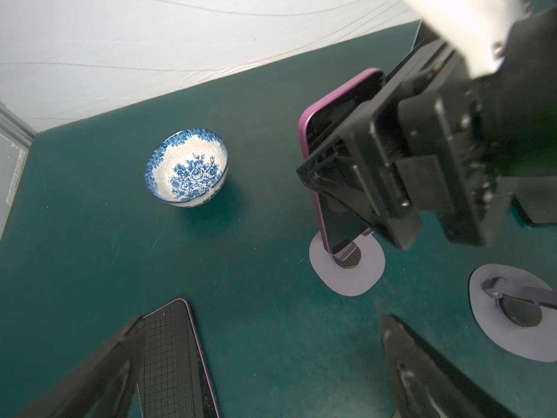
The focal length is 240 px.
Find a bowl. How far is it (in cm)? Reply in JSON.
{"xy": [188, 160], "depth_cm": 38.1}
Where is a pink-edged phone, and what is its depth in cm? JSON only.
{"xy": [335, 104], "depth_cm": 15.6}
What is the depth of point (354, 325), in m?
0.259
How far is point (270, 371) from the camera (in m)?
0.249
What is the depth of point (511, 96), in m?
0.081
